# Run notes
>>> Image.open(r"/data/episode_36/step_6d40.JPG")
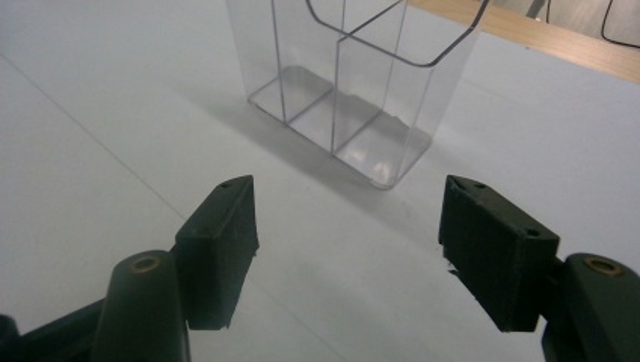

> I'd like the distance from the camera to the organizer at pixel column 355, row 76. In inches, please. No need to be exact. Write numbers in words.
six inches
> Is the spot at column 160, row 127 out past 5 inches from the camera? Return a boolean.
true
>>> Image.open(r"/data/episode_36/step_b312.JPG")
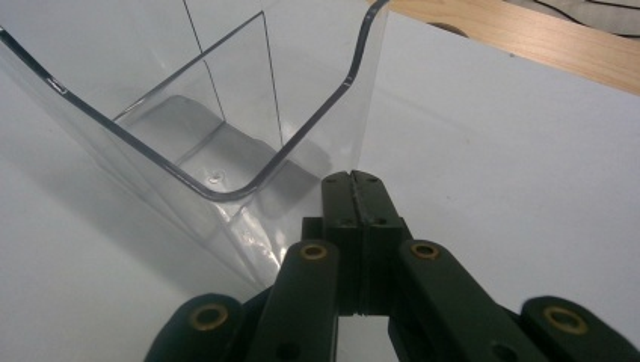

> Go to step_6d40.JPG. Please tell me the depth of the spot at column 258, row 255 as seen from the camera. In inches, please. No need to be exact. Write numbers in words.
seven inches
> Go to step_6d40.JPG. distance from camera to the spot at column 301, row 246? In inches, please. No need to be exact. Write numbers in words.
seven inches
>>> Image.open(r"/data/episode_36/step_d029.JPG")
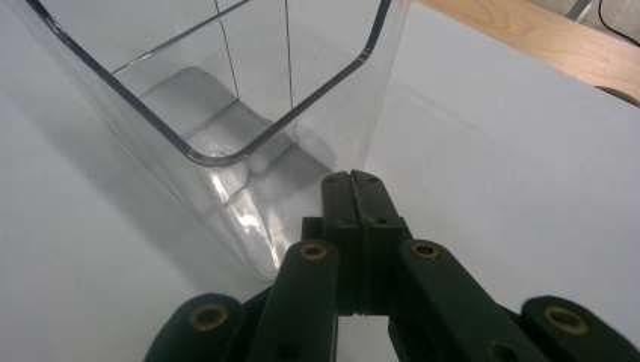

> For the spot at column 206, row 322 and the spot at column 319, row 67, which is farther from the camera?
the spot at column 319, row 67
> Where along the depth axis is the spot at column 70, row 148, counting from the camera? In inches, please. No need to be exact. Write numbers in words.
six inches
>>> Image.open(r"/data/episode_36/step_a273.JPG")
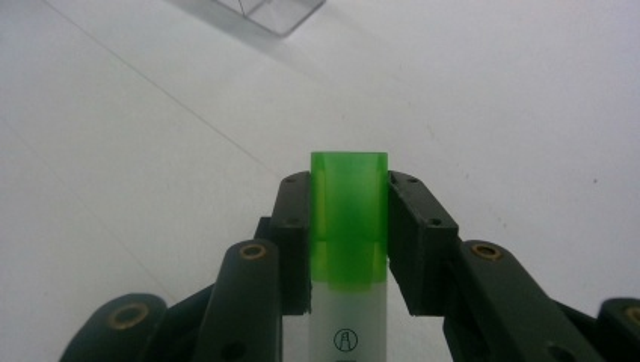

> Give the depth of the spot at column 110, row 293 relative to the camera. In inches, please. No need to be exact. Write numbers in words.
seven inches
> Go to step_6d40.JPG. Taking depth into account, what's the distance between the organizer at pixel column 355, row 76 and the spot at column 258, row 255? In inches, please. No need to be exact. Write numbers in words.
four inches
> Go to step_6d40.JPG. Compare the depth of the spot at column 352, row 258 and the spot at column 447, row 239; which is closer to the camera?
the spot at column 447, row 239
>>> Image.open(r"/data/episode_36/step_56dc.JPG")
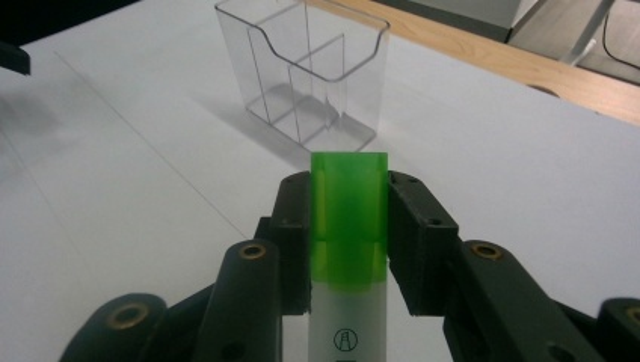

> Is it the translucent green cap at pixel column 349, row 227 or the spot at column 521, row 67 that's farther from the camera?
the spot at column 521, row 67
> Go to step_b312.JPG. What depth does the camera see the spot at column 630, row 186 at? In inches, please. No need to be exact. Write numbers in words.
six inches
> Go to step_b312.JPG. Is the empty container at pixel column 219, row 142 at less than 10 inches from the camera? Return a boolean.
true
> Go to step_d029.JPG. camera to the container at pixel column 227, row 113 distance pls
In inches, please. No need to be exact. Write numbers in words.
seven inches
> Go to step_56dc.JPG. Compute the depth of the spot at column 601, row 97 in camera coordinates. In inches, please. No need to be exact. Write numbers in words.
thirteen inches
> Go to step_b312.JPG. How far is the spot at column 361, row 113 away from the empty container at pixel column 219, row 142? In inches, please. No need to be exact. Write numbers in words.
three inches
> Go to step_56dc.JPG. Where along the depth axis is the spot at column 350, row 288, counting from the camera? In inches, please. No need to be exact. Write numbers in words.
four inches
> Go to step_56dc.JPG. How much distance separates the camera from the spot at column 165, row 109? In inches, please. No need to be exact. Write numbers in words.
thirteen inches
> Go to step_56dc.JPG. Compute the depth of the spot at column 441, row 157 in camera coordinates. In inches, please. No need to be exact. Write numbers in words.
eleven inches
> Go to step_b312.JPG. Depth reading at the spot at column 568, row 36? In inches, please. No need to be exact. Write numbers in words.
ten inches
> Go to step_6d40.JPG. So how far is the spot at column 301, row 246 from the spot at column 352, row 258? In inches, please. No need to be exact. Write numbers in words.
one inch
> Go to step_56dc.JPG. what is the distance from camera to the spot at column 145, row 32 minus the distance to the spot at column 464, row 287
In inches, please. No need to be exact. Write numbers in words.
fifteen inches
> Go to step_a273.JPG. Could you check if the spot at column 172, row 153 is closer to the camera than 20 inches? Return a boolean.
true
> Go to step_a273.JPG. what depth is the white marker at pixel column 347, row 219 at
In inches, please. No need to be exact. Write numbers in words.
four inches
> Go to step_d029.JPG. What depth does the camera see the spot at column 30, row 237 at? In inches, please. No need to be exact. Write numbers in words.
five inches
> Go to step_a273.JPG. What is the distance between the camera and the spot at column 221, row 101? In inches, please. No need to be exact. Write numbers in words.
nine inches
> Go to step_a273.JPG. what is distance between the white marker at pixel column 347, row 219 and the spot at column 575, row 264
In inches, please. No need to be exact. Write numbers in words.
six inches
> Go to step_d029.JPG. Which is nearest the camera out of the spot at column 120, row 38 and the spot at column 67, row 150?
the spot at column 67, row 150
